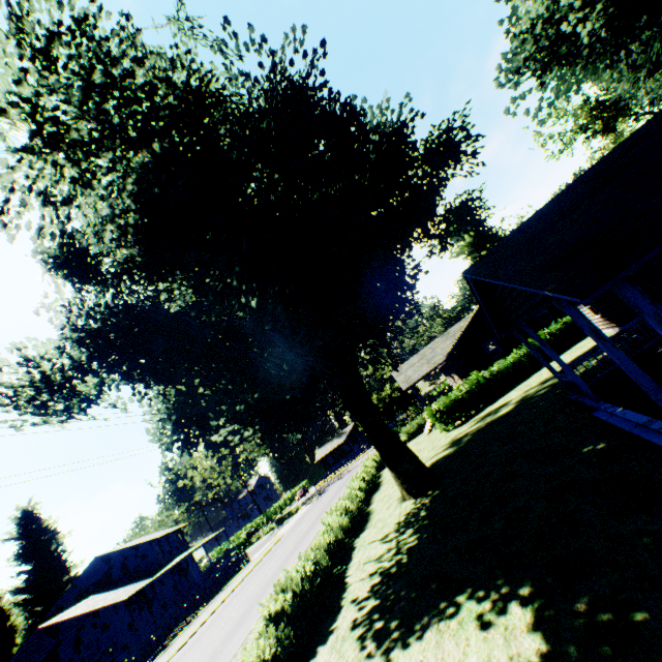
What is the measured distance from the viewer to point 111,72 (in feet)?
26.1

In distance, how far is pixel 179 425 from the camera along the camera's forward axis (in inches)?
648

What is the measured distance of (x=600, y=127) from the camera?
1480 inches

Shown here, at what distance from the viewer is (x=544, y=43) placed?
1716cm

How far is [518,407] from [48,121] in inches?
866

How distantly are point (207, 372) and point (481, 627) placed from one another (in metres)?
8.84

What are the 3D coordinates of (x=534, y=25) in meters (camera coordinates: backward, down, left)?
(-17.31, -15.99, -10.63)

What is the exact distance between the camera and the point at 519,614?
5543 mm

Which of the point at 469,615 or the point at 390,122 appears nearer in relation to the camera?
the point at 469,615

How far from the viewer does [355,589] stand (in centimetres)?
1088

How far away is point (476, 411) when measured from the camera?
2441cm

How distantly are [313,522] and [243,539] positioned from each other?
29.4 meters

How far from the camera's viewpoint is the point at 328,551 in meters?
14.4

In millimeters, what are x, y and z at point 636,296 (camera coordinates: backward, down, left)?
(-4586, -480, -4235)

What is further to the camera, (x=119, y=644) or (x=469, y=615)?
(x=119, y=644)

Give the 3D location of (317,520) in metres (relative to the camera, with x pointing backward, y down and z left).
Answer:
(-29.27, 16.78, 1.23)

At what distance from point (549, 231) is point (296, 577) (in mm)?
12884

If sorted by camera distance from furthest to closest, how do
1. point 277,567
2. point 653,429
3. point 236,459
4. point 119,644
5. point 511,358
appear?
point 119,644 → point 511,358 → point 277,567 → point 236,459 → point 653,429

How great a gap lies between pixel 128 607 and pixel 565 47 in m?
51.8

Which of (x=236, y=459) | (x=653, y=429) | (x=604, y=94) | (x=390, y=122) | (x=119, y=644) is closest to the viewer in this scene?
(x=653, y=429)

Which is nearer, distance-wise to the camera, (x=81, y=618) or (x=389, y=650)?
(x=389, y=650)

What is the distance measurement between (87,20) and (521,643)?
61.1ft

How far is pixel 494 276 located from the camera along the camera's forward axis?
24.8ft
